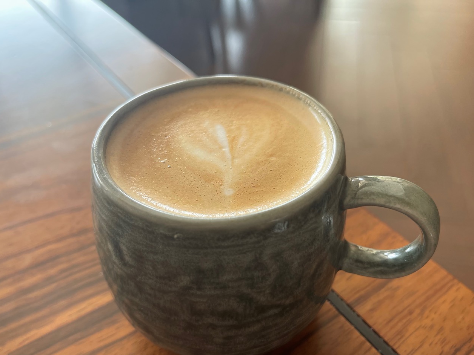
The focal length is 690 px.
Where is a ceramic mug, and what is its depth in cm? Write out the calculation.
Position in the image: (244, 251)
Opposite edges: (102, 268), (439, 225)
Span in pixels = √((439 - 102)² + (268 - 225)²) = 340 px
Physical span ≈ 11.3 cm
Distance from the camera = focal length × physical span / span in pixels = 690 × 11.3 / 340 = 22.9 cm
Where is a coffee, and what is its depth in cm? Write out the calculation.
Position in the image: (219, 150)
Opposite edges: (106, 159), (331, 142)
Span in pixels = √((331 - 106)² + (159 - 142)²) = 226 px
Physical span ≈ 8.5 cm
Distance from the camera = focal length × physical span / span in pixels = 690 × 8.5 / 226 = 26.0 cm
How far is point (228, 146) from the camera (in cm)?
26.5
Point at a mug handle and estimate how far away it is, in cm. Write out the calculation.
Position in the image: (399, 203)
Opposite edges: (388, 277), (393, 177)
Span in pixels = √((393 - 388)² + (277 - 177)²) = 100 px
Physical span ≈ 3.5 cm
Distance from the camera = focal length × physical span / span in pixels = 690 × 3.5 / 100 = 24.1 cm
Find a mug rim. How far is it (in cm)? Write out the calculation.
Position in the image: (213, 221)
Opposite edges: (90, 158), (344, 160)
Span in pixels = √((344 - 90)² + (160 - 158)²) = 254 px
Physical span ≈ 8.4 cm
Distance from the camera = focal length × physical span / span in pixels = 690 × 8.4 / 254 = 22.8 cm
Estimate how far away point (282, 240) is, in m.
0.218
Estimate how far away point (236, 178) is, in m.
0.250
